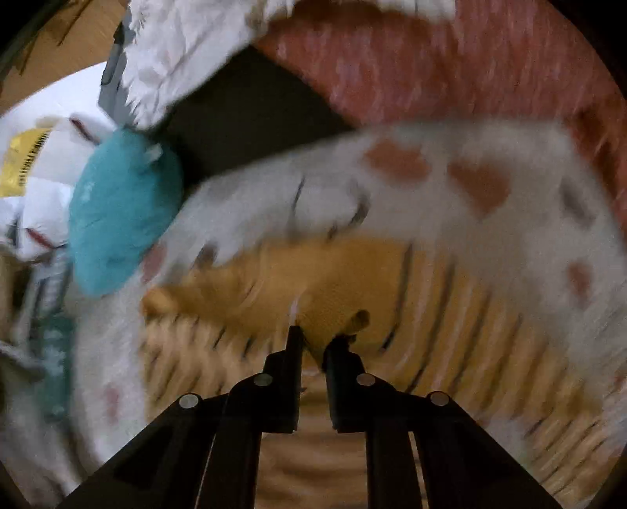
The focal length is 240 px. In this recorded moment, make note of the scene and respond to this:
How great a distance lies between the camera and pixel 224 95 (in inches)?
12.00

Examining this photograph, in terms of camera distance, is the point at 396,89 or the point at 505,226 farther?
the point at 396,89

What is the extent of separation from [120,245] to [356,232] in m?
0.43

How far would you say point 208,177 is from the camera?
1.423 ft

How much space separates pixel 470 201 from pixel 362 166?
0.15 meters

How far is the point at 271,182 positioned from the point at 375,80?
23.1cm

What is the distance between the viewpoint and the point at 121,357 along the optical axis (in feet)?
1.10

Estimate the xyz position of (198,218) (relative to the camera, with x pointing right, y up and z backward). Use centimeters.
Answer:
(-19.6, 8.7, -38.5)

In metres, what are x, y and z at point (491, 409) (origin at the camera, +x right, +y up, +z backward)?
(0.168, -0.131, -0.145)

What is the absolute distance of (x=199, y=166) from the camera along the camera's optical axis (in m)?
0.43

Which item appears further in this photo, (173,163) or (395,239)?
(173,163)

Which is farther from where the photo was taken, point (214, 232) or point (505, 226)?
point (214, 232)

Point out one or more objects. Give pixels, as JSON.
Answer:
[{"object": "striped garment", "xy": [352, 281]}]

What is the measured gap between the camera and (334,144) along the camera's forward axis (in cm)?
34.9

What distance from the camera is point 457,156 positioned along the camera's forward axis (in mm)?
262

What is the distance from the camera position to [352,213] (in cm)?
28.2

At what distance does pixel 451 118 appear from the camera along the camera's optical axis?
0.29 m

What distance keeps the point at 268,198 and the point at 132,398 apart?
1.375 ft
